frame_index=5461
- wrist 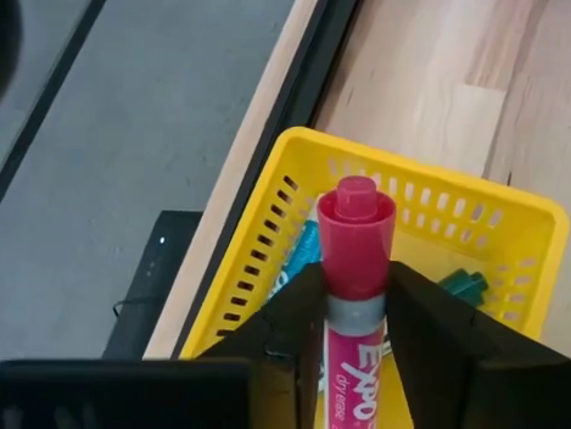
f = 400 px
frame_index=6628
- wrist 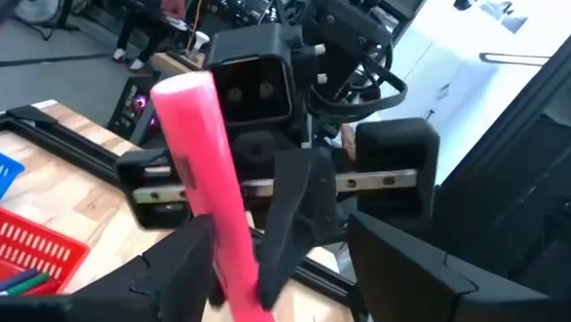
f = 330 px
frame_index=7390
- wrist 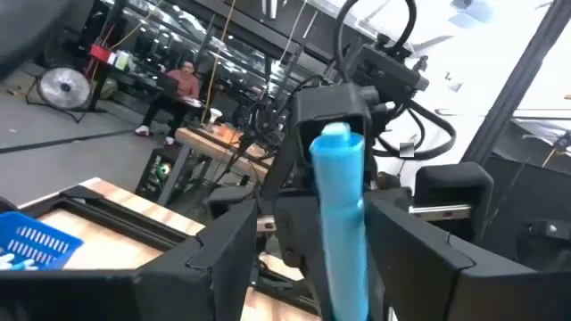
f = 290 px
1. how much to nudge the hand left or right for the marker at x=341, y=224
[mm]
That's 10 mm to the right.
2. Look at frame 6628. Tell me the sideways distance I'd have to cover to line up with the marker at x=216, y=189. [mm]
22 mm to the left, roughly.
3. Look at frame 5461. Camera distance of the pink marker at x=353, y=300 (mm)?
I'd say 100 mm.
